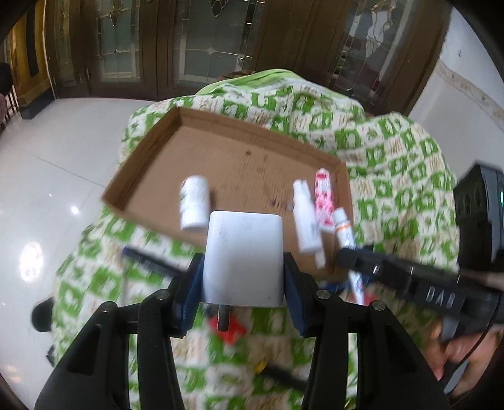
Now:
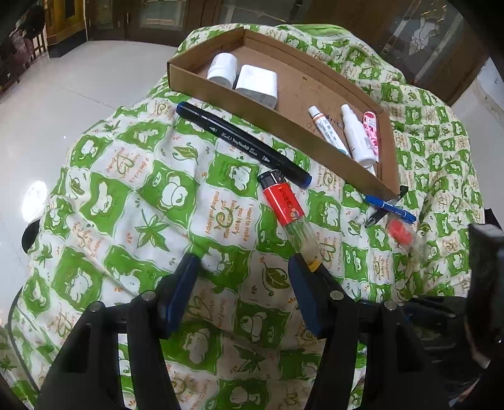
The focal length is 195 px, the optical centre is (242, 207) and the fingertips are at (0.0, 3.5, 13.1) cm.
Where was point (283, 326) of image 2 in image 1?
[243, 406]
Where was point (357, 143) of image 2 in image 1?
[304, 233]
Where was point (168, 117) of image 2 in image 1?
[119, 265]
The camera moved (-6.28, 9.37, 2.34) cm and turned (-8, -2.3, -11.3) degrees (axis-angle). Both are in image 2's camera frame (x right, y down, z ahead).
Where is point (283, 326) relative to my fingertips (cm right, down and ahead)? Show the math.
Match in image 1: (243, 406)
Lens distortion: too large to triangulate
Depth by eye ≈ 12.5 cm
Right of the camera ≈ 3.1 cm
Down from the camera ≈ 9.1 cm
Offset = (right, down, depth) - fingertips = (3.1, 9.1, 12.5) - (0.0, 3.5, 13.1) = (3.1, 5.6, -0.6) cm
Between the fingers? no
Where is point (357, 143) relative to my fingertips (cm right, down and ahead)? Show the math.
Match in image 1: (304, 233)
Lens distortion: too large to triangulate
Depth by eye ≈ 19.7 cm
Right of the camera ≈ 14.1 cm
Down from the camera ≈ -7.7 cm
Offset = (right, down, depth) - fingertips = (14.1, -7.7, 19.7) - (0.0, 3.5, 13.1) = (14.1, -11.2, 6.6) cm
Between the fingers? no
